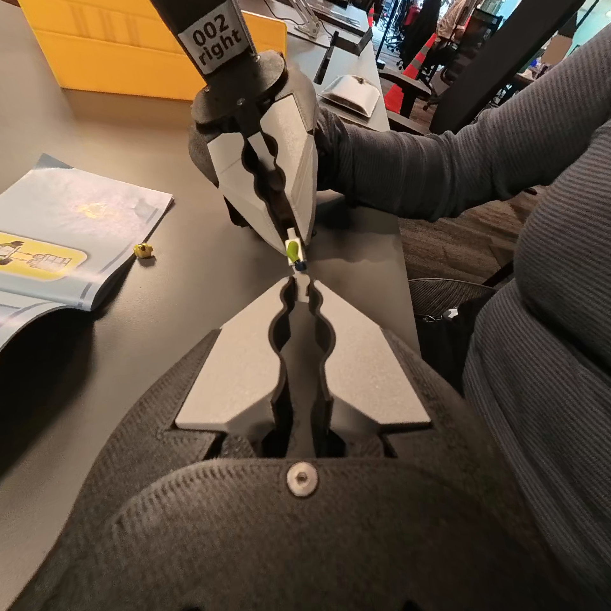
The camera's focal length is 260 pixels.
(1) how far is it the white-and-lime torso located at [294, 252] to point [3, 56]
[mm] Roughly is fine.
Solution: Approximately 479 mm
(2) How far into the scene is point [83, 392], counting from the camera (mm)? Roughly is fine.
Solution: Approximately 134 mm
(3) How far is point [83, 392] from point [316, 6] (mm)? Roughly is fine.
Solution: Approximately 1974 mm
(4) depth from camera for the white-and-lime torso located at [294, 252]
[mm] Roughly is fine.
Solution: Approximately 132 mm
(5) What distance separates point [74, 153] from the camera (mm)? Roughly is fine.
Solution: Approximately 240 mm
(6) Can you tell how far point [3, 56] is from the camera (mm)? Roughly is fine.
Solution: Approximately 306 mm
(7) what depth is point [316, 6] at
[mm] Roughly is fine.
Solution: Approximately 1311 mm
